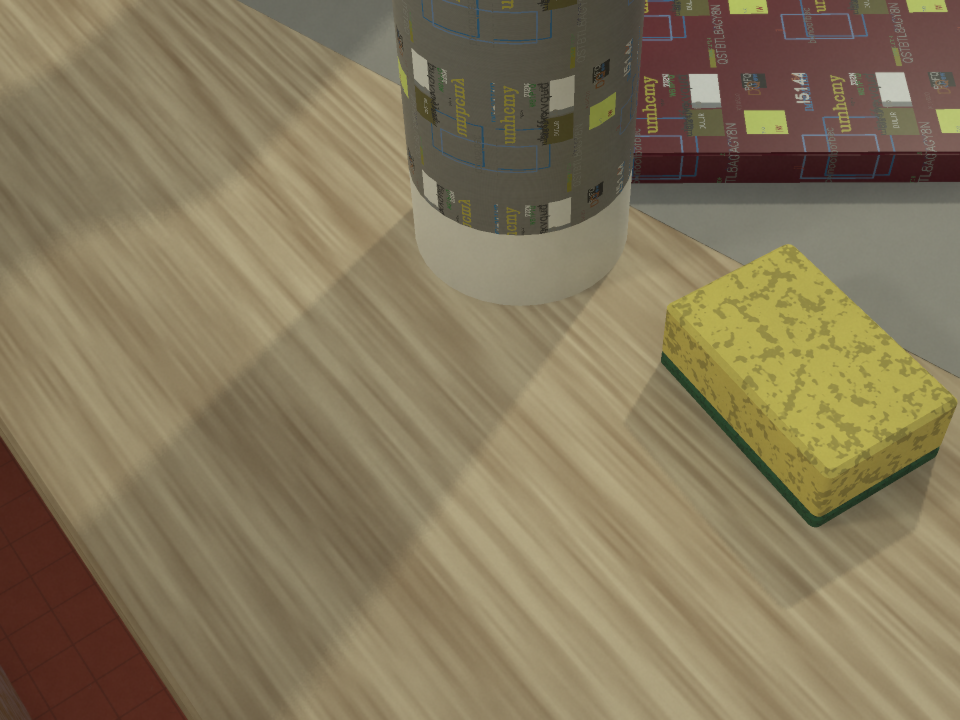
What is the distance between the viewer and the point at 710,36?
2.017ft

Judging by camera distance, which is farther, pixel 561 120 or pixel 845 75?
pixel 845 75

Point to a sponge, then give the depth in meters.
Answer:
(805, 383), 0.471 meters

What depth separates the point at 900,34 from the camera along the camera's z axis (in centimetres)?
61.1

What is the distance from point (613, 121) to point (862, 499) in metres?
0.158

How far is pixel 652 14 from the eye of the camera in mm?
626

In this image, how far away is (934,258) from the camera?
21.64 inches

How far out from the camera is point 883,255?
21.71 inches

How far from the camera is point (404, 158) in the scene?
0.596 m

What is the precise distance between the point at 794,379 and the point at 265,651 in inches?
7.91

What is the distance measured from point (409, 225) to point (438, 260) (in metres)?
0.035

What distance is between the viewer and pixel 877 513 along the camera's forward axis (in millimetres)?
477

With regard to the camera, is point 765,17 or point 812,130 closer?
point 812,130

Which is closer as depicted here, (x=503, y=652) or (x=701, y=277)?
(x=503, y=652)

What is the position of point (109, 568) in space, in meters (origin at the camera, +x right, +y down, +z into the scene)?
(-0.128, 0.072, 0.473)

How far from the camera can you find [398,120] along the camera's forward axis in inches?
24.07

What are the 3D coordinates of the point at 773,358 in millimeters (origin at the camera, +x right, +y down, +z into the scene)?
(102, -1, 478)

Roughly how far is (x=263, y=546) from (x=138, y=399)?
8.4cm
